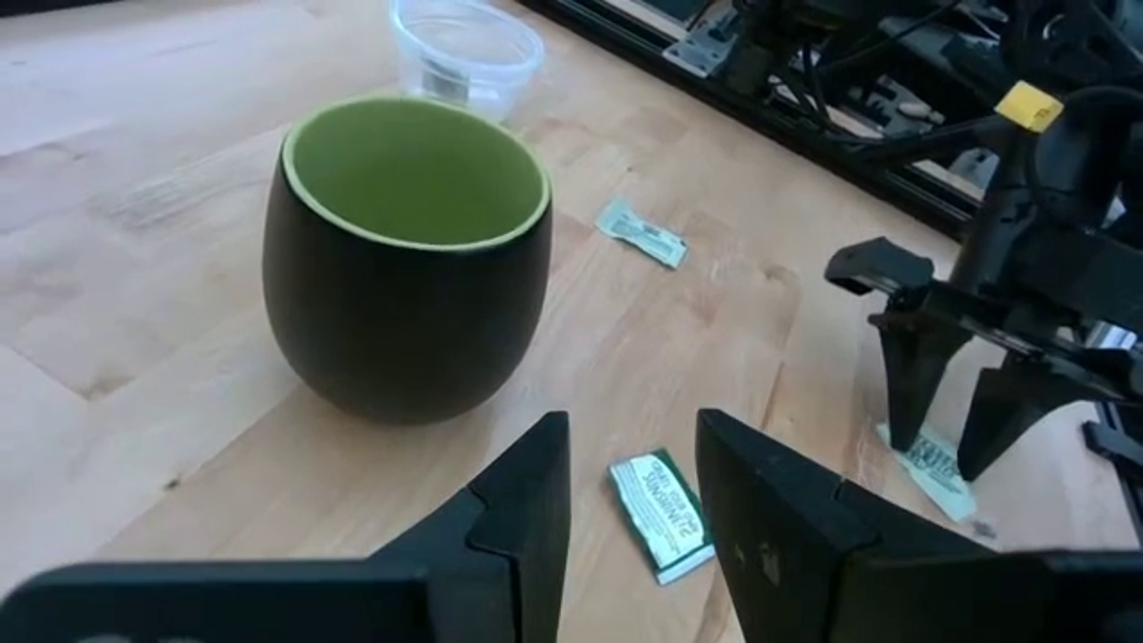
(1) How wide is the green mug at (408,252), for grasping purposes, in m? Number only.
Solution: 0.094
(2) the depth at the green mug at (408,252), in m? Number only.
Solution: 0.164
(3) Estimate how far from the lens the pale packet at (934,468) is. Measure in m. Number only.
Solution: 0.325
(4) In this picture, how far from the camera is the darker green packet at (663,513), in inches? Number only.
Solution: 9.8
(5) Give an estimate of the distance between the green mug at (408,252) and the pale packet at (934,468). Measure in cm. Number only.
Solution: 31.5
